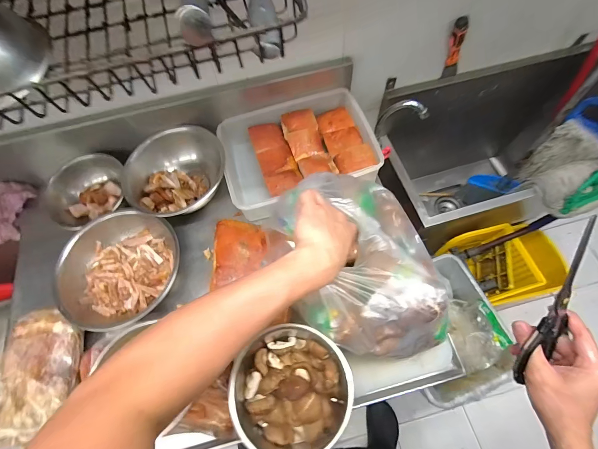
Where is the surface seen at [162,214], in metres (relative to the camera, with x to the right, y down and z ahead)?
(-0.300, -0.023, 0.669)

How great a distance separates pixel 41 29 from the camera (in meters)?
0.380

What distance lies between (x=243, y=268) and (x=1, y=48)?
16.96 inches

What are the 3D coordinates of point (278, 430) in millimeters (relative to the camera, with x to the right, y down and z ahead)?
(-33, 328, 484)

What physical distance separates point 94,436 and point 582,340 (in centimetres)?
51.7

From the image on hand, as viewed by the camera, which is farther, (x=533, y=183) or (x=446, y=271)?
(x=446, y=271)

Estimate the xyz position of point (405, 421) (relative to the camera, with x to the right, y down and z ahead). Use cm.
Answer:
(42.8, 78.7, 121.9)

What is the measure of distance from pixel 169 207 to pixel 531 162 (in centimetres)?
122.5

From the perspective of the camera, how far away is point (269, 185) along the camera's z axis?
69.6 cm

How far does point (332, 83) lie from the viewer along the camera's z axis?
0.765 metres

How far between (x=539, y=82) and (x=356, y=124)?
33.04 inches

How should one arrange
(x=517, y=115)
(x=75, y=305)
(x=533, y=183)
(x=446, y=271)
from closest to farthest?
(x=75, y=305) → (x=533, y=183) → (x=446, y=271) → (x=517, y=115)

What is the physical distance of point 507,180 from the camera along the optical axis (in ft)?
3.662

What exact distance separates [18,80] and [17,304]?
1.787 ft

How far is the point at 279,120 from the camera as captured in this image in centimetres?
77.8

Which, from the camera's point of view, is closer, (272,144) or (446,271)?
(272,144)

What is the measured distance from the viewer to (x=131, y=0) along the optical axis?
1.298ft

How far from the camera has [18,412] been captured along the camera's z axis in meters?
0.527

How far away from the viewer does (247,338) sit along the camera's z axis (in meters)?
0.302

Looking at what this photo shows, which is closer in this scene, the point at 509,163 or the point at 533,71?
the point at 533,71

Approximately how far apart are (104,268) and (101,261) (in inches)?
0.62

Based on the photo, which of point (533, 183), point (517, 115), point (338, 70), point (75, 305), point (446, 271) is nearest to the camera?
point (75, 305)

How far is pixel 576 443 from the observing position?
35.5 cm
